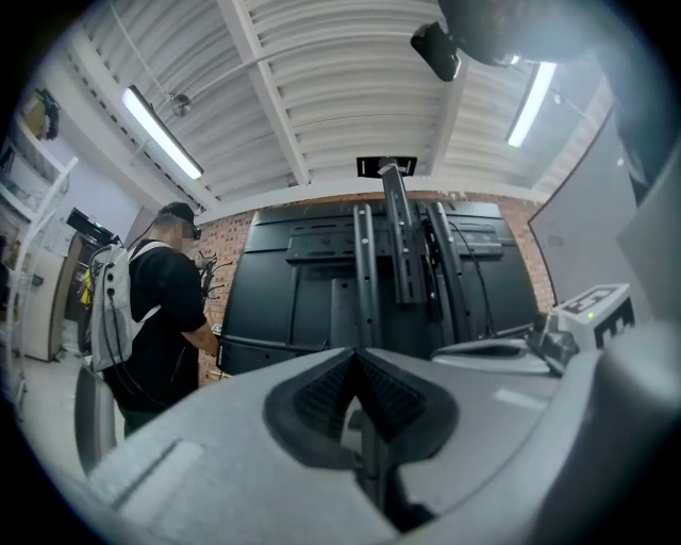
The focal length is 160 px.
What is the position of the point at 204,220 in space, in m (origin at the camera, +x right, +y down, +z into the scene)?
(-1.991, -0.712, 1.817)

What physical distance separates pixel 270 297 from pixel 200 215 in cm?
261.8

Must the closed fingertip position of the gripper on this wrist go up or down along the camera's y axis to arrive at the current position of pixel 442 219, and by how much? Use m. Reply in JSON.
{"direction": "up", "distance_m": 0.184}

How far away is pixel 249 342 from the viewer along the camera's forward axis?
402 mm

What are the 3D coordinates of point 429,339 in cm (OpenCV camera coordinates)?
(21.0, 16.9, 34.8)

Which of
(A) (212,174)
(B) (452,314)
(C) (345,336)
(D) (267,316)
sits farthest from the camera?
(A) (212,174)

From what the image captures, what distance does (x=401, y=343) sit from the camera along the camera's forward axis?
35.3 centimetres

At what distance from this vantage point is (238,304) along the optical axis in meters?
0.464

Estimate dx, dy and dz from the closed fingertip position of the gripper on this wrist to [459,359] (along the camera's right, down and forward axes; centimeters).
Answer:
(9.0, 2.2, -0.1)

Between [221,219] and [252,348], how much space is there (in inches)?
81.34

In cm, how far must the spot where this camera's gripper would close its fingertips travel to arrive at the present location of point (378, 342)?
19.5

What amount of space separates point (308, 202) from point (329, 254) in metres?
1.337

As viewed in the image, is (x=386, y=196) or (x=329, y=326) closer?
(x=329, y=326)

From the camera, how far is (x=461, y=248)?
1.232 ft

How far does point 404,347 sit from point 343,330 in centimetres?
15.5

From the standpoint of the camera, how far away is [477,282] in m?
0.409

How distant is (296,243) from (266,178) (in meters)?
1.792

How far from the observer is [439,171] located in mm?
1434

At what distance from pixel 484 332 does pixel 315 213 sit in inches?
27.24

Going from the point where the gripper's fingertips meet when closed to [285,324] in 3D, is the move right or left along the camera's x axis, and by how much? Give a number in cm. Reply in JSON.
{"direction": "left", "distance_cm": 16.9}

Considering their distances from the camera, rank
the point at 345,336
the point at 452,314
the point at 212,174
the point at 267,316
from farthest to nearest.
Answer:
the point at 212,174 > the point at 267,316 > the point at 345,336 > the point at 452,314

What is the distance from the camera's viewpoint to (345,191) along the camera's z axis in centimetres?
152.6

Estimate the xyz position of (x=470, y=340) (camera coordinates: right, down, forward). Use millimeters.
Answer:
(251, 138, 252)

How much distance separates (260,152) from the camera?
1.350 meters

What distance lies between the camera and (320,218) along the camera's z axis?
58.1 centimetres

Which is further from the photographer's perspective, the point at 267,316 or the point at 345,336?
the point at 267,316

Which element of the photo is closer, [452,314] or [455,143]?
[452,314]
